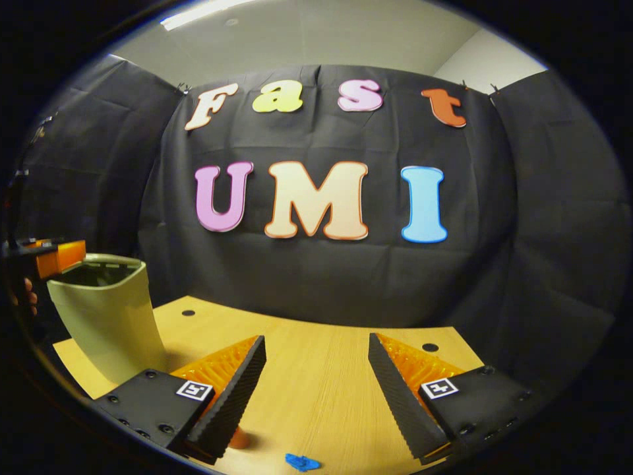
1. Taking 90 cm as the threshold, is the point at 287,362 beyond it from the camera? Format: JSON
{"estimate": false}
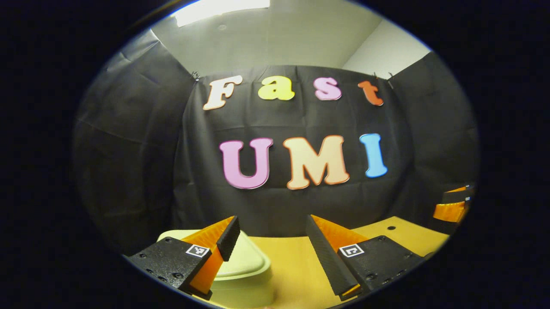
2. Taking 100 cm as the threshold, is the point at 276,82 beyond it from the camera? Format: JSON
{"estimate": false}
